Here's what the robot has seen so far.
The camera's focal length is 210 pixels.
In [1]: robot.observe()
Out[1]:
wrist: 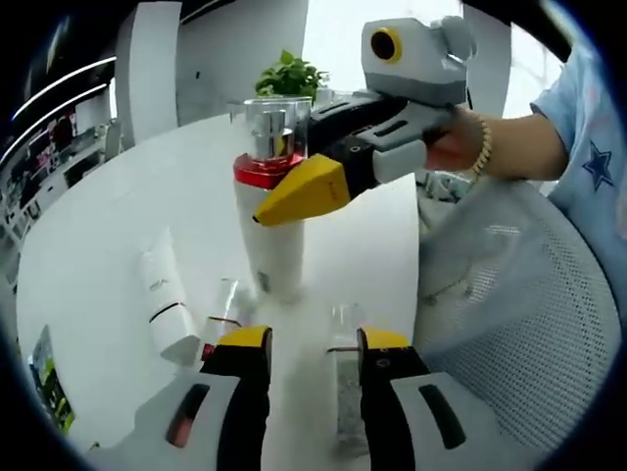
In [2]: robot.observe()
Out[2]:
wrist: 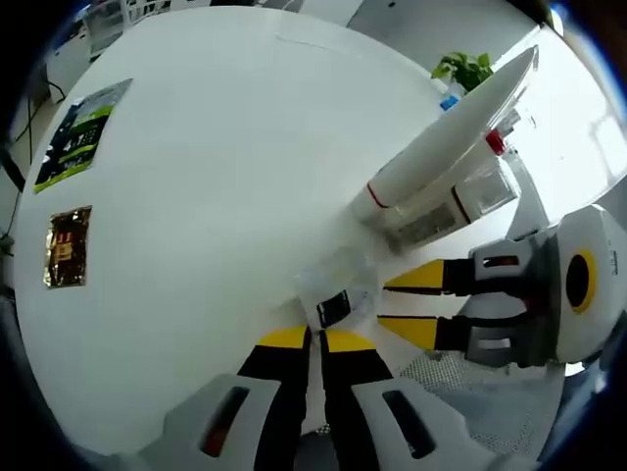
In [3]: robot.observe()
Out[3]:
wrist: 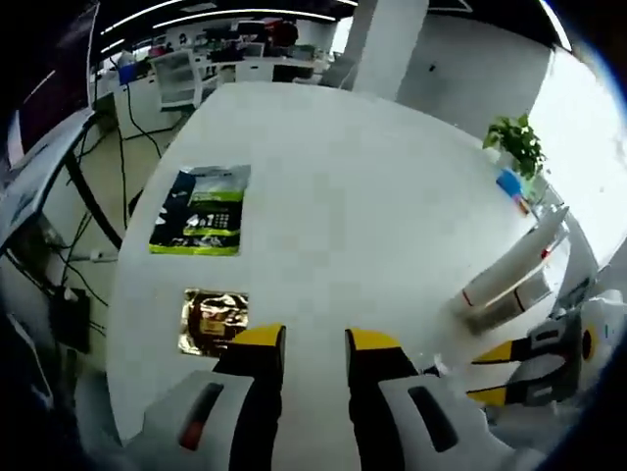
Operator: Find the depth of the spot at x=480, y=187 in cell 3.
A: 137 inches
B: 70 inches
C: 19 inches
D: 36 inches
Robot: C
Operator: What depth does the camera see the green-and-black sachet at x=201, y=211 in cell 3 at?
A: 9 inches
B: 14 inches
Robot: A
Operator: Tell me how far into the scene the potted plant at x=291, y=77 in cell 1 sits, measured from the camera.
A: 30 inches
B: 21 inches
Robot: A
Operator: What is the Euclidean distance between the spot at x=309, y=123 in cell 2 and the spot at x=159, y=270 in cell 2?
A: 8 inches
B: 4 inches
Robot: A
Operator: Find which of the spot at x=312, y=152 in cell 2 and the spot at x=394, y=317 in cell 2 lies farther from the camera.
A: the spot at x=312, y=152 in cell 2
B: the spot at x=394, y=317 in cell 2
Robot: A
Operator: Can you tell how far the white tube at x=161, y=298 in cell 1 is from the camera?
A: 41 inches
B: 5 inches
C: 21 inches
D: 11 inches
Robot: B
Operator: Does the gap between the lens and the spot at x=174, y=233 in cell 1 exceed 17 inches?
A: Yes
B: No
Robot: B
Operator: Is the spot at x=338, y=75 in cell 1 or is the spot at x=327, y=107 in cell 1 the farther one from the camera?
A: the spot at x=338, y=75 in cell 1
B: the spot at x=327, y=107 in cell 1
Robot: A
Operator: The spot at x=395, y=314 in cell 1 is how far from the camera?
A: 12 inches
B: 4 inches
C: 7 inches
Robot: C
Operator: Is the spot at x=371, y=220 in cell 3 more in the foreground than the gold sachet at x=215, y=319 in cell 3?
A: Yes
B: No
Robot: B
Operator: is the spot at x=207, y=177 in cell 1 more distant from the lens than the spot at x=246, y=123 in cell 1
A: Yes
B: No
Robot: A
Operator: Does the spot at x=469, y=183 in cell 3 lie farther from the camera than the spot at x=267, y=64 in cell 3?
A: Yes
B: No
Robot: B
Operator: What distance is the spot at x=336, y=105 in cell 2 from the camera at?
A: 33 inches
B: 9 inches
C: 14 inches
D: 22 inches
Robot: B
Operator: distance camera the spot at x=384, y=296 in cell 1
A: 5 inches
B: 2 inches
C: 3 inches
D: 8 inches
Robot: D
